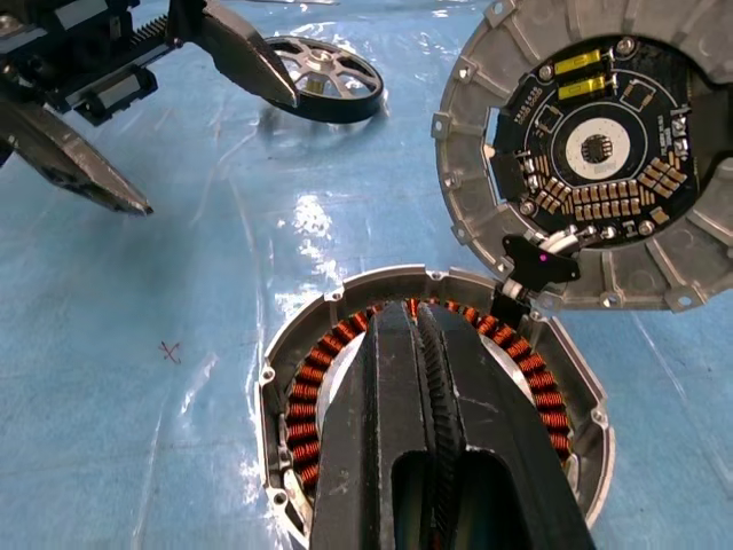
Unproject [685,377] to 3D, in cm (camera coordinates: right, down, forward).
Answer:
(11.6, 3.6, 16.0)

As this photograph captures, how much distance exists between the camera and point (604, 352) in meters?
0.168

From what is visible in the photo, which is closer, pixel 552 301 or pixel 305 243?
pixel 552 301

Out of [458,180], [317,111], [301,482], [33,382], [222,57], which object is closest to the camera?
[301,482]

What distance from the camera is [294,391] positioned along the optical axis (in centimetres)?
13.2

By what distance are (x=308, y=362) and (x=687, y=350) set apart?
0.141 meters

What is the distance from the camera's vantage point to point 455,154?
0.465 feet

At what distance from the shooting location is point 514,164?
13.6 cm

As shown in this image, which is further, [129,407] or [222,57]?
[222,57]

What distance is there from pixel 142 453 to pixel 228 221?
11.6cm

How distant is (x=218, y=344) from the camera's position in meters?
0.177

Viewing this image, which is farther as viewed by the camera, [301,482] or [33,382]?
[33,382]

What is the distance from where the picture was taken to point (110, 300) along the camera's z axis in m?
0.194

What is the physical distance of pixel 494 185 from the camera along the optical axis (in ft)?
0.461

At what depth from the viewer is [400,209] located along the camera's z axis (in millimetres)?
228

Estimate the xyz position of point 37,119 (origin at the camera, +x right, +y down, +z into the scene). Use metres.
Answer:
(-0.115, -0.056, 0.158)

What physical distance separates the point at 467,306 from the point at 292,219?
108 mm

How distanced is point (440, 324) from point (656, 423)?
0.113 m

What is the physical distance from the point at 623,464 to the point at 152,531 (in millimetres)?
146

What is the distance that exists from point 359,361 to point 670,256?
9.1 centimetres

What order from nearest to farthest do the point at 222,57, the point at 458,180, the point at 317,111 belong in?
the point at 458,180 → the point at 222,57 → the point at 317,111

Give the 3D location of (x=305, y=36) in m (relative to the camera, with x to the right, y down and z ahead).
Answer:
(-0.046, -0.200, 0.371)

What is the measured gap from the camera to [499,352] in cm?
13.7
